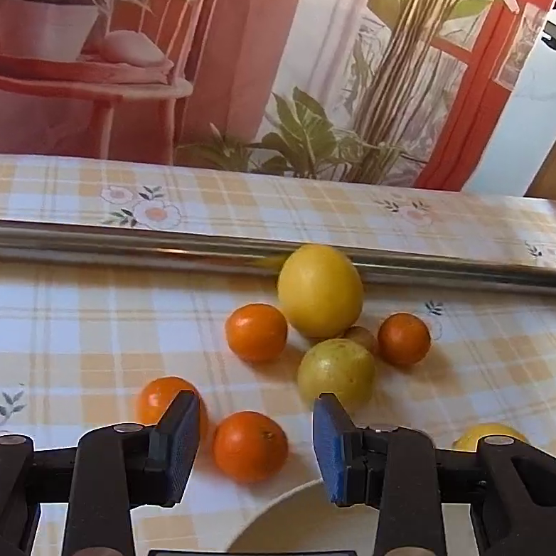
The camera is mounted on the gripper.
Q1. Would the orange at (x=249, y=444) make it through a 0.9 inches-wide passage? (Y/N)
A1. N

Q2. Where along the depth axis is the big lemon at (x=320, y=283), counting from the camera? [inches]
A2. 13.2 inches

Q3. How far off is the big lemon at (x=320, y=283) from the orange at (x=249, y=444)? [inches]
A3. 4.8 inches

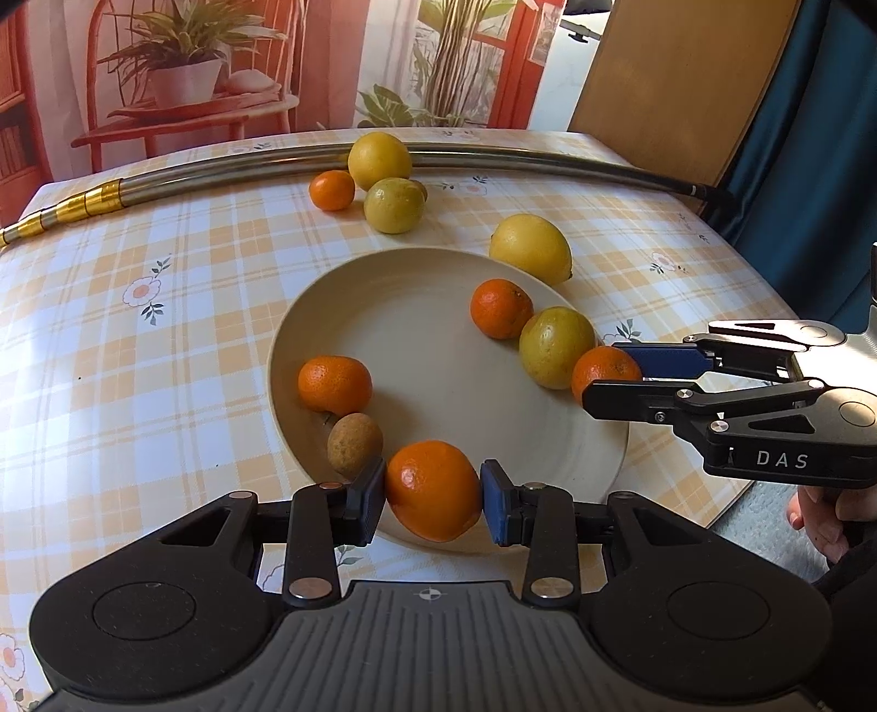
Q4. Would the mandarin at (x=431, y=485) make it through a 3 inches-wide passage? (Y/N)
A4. Y

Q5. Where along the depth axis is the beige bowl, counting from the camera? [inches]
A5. 10.1 inches

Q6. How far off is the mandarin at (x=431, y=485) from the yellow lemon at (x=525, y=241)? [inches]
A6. 7.7 inches

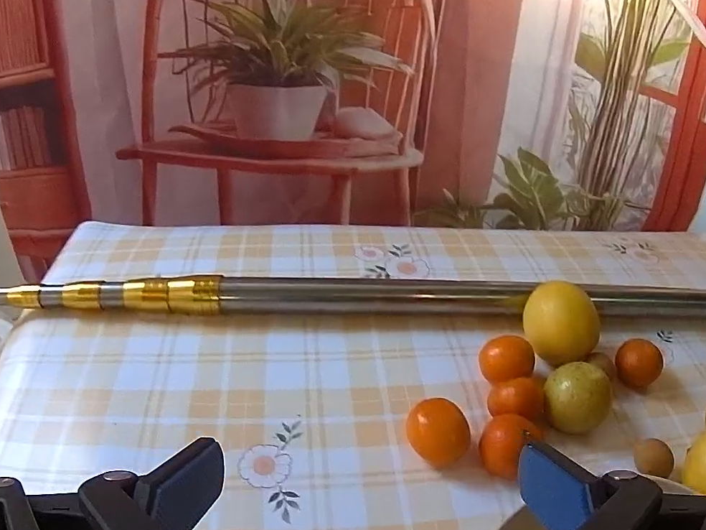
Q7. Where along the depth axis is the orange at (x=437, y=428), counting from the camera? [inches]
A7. 11.8 inches

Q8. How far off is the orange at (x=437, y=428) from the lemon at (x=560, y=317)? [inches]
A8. 5.0 inches

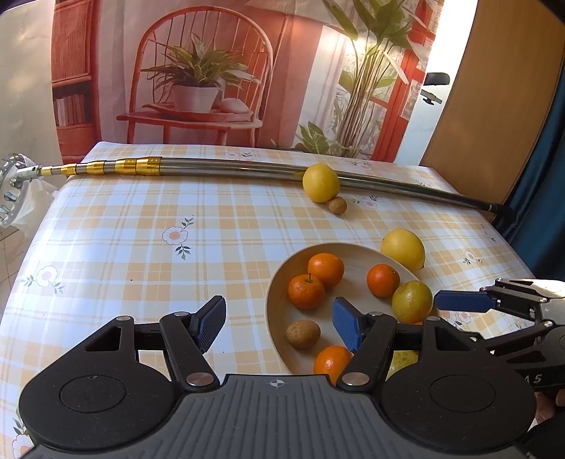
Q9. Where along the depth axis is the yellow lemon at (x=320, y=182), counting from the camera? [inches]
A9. 14.9 inches

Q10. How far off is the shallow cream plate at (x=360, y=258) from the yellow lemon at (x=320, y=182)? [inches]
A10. 5.3 inches

